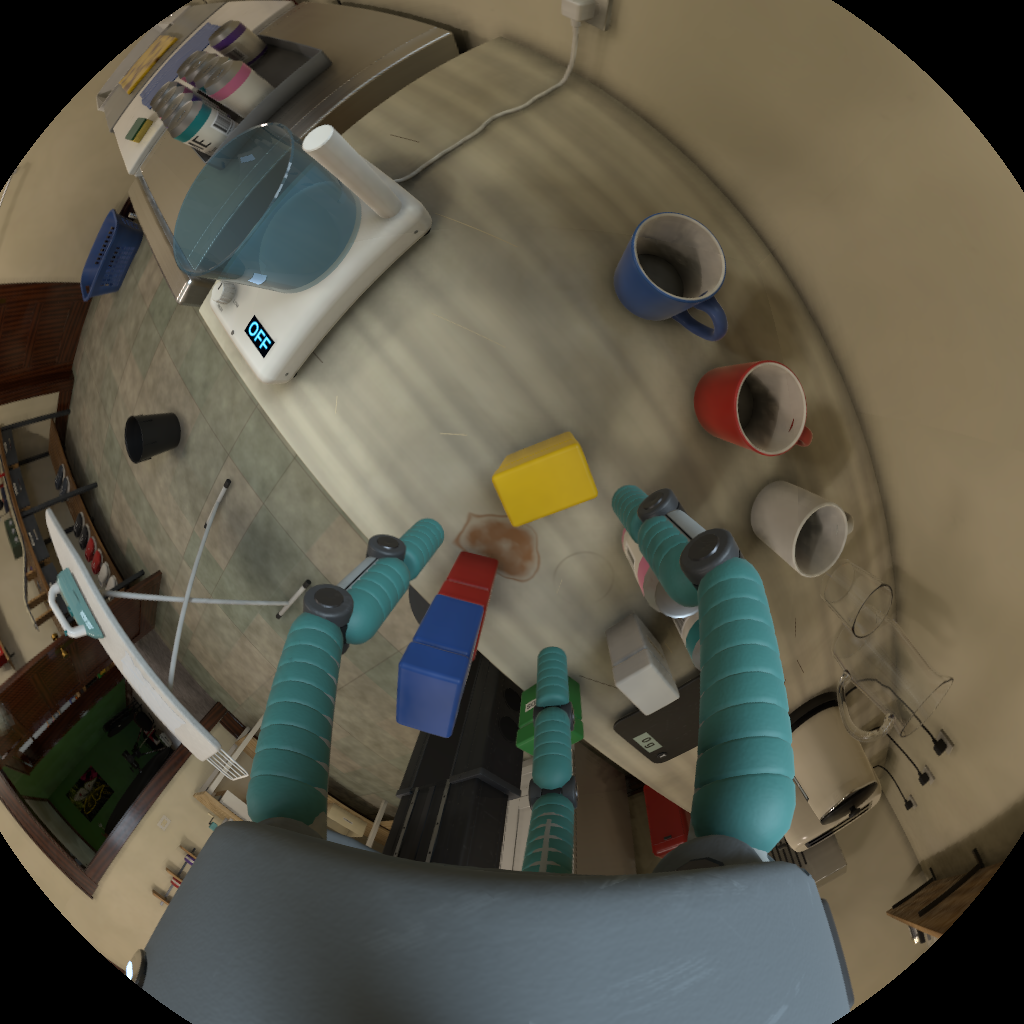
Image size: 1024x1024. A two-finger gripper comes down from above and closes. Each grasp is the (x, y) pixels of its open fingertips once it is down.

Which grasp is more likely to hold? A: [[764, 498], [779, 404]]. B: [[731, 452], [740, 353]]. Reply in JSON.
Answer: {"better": "B", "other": "finger_hits_object"}

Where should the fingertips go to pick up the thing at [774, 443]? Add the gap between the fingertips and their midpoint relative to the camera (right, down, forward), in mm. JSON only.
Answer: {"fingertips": [[750, 456], [755, 356]], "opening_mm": 90, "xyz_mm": [214, -93, 263]}

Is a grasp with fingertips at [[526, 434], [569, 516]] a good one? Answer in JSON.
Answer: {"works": true}

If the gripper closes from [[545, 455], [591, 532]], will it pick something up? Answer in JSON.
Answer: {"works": false, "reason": "finger_hits_object"}

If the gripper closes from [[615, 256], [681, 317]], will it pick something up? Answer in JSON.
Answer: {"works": true}

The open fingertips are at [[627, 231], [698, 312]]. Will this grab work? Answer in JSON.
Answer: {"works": true}

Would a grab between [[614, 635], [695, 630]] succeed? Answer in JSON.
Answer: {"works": false, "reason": "misses"}

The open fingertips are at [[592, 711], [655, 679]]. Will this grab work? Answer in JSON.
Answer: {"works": false, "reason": "finger_hits_object"}

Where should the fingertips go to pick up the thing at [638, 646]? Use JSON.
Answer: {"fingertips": [[614, 690], [674, 651]]}

